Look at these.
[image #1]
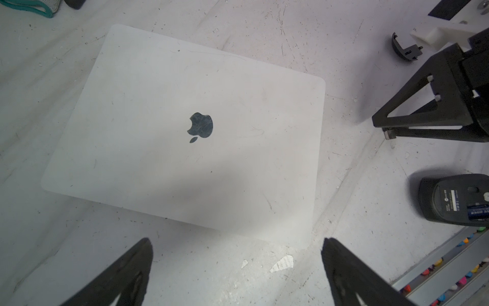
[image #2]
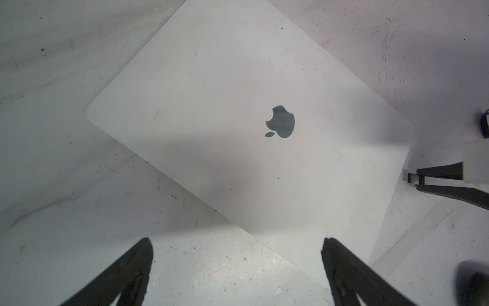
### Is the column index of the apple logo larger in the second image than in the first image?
yes

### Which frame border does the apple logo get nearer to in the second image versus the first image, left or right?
right

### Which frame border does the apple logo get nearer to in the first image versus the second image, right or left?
left

